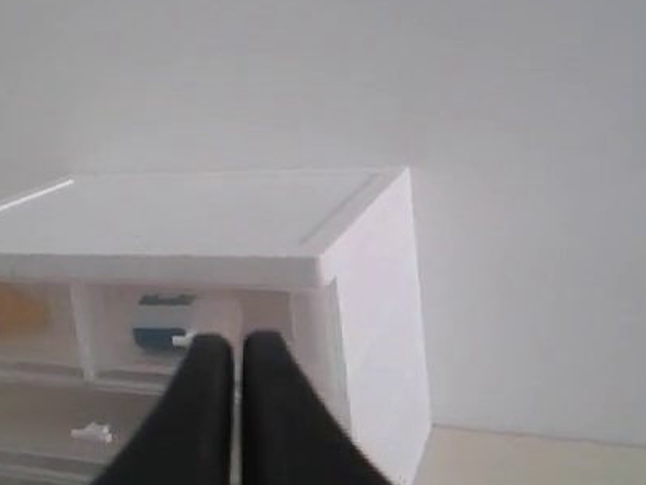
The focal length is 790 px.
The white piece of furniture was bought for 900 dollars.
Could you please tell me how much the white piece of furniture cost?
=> The white piece of furniture cost 900 dollars.
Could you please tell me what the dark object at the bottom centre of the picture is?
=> A black gripper
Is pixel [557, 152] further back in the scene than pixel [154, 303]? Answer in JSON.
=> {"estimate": true}
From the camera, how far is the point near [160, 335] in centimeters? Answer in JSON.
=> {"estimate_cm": 49.8}
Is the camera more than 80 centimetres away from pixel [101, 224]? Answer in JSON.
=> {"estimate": false}
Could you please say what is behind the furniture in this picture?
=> There is a plain, pale wall behind it.
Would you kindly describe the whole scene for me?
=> A white cabinet with compartments and small handles stands in front of a plain, pale wall. A blue and white item can be seen in an upper compartment, with something orange further to the left. Two dark gripper fingers reach up from the bottom of the view.
